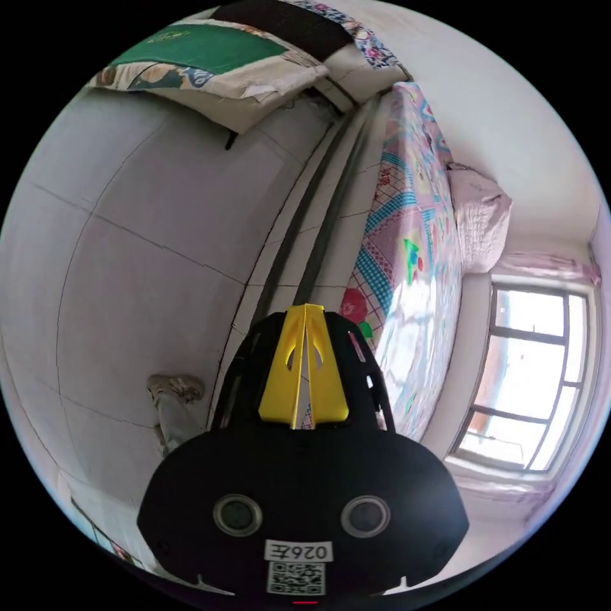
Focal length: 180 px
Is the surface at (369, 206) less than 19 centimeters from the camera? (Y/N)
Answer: N
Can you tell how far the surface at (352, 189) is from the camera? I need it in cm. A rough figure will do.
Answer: about 46 centimeters
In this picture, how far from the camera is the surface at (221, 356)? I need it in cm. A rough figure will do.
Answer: about 76 centimeters
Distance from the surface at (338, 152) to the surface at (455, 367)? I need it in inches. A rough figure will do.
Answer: about 92 inches
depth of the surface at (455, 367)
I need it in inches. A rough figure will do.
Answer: about 64 inches
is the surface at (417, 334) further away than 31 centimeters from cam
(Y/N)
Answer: Y
